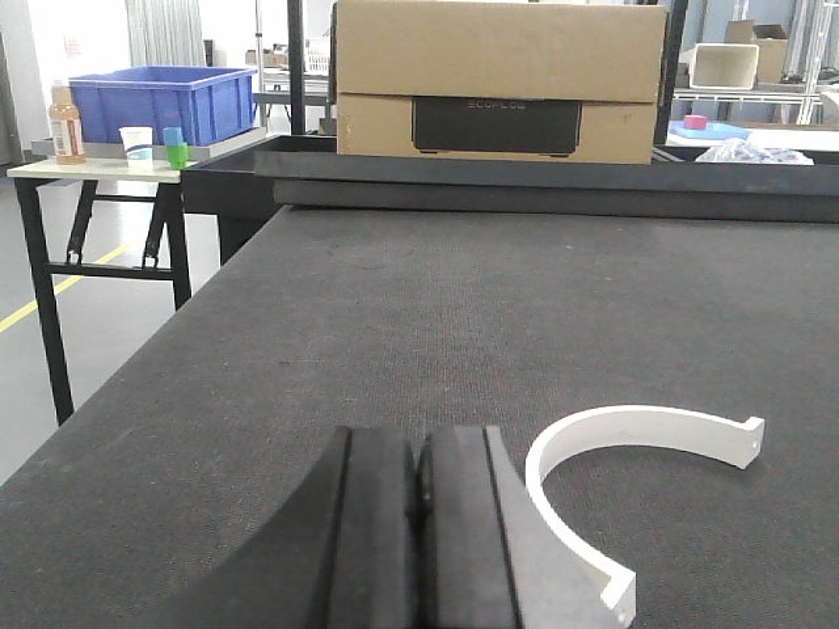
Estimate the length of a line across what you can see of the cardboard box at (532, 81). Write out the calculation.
Physical size ≈ 45.4 cm
Edges: (337, 77), (658, 85)
Size in pixels = sqrt((658 - 337)^2 + (85 - 77)^2) = 321 px
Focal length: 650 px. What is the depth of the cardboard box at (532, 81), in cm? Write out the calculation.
Depth = focal length * physical size / size in pixels = 650 * 45.4 / 321 = 91.9 cm
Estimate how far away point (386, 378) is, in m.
0.479
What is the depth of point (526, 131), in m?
0.929
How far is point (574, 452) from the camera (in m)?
0.394
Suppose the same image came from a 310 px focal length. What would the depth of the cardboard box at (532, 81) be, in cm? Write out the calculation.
Depth = focal length * physical size / size in pixels = 310 * 45.4 / 321 = 43.8 cm
